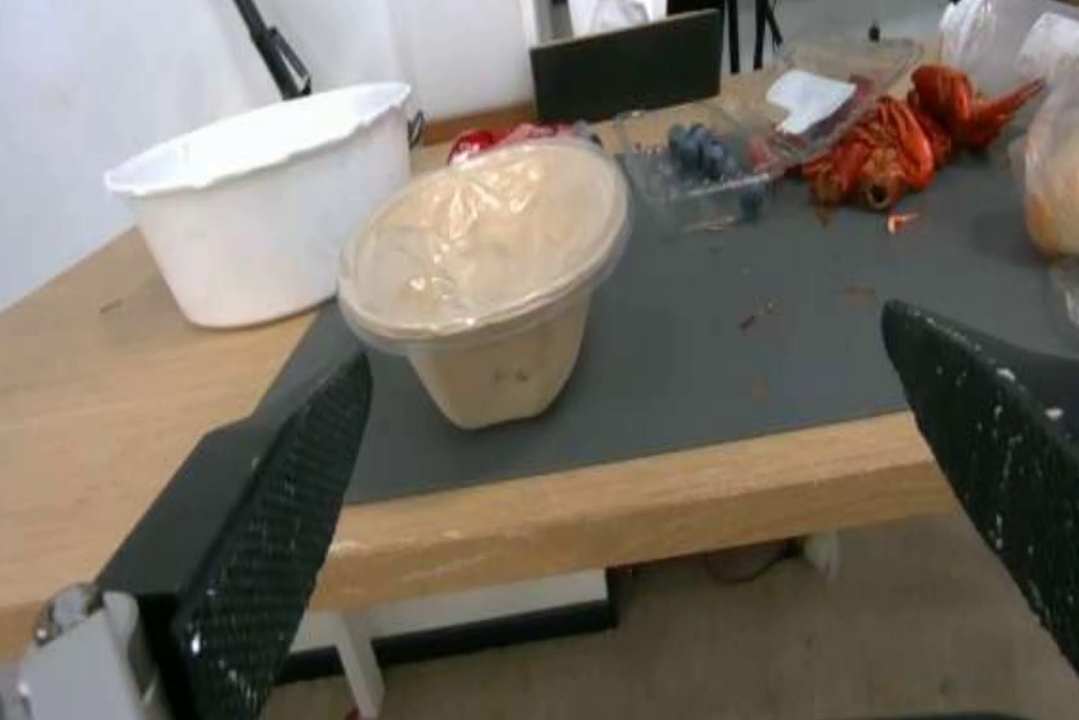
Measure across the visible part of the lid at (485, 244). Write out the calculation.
Actual size ~ 14.3 cm
Endpoints: (340, 303), (627, 188)
Size in the image = sqrt((627 - 340)**2 + (303 - 188)**2) = 309 px
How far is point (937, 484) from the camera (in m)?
0.232
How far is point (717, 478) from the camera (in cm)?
24.3
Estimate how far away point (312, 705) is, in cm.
115.4
